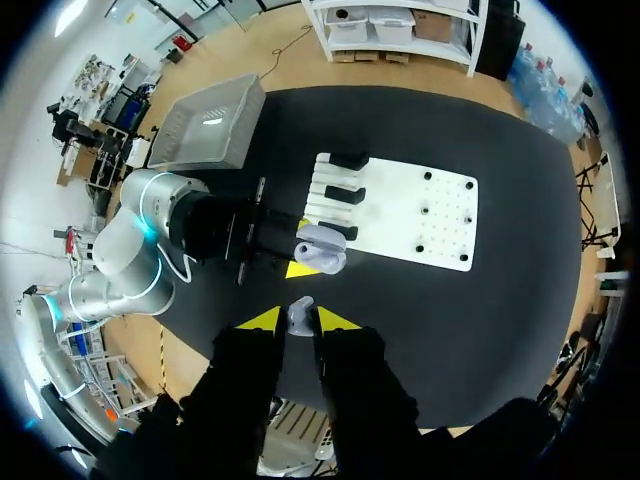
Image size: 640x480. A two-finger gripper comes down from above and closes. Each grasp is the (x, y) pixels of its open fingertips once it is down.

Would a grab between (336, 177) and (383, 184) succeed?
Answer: No

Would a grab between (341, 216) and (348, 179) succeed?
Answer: Yes

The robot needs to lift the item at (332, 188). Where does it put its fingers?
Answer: [[344, 209], [348, 185]]

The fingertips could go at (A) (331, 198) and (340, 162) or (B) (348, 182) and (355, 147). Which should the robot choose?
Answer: B

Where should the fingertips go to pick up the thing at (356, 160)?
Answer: [[348, 176], [352, 151]]

